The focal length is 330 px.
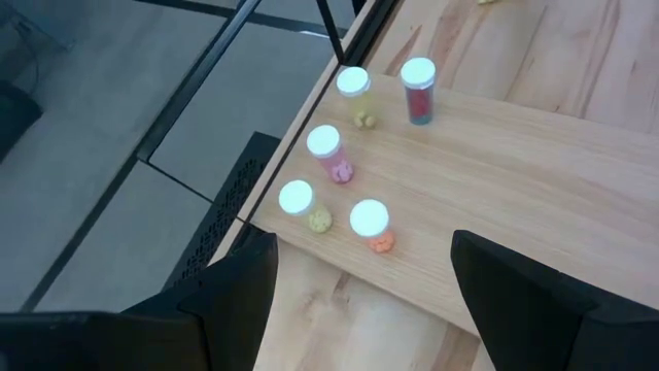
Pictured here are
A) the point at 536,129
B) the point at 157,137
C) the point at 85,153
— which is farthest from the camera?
the point at 85,153

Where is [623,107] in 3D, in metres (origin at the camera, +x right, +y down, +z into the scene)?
(0.276, -0.077, 0.314)

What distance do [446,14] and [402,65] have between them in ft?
0.301

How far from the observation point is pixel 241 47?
181.4 cm

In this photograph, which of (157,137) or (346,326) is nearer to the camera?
(157,137)

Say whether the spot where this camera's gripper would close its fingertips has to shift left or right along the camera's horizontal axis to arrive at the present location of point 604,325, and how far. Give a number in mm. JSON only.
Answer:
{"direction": "right", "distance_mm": 33}

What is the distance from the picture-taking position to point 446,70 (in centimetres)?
38.3

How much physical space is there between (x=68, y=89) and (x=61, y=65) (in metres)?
0.281

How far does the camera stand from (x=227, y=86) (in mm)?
1725

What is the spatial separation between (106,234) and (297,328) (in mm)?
1604

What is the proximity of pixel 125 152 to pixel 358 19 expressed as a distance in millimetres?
1710

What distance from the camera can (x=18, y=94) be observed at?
196.4 cm

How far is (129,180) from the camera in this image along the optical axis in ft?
5.375

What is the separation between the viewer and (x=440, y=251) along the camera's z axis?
0.864 ft

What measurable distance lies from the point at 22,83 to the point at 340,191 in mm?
2967

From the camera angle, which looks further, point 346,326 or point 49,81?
point 49,81

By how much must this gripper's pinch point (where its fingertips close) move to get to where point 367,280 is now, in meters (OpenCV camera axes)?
(0.018, 0.055, 0.160)

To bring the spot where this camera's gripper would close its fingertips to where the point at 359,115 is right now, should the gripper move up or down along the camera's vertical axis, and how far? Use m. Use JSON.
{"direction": "up", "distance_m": 0.089}

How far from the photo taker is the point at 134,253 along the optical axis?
1465 mm

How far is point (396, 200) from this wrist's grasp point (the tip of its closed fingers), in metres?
0.186

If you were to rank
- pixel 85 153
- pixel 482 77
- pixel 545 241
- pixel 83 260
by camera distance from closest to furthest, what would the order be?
1. pixel 545 241
2. pixel 482 77
3. pixel 83 260
4. pixel 85 153

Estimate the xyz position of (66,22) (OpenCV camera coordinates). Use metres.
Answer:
(-1.954, -1.221, 2.419)

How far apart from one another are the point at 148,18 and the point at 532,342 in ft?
8.883

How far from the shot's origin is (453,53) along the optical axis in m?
0.390

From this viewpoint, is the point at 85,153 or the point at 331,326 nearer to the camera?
the point at 331,326

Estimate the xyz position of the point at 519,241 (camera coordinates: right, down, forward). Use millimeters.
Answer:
(141, 40, 251)

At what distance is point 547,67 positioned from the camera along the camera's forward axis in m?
0.351
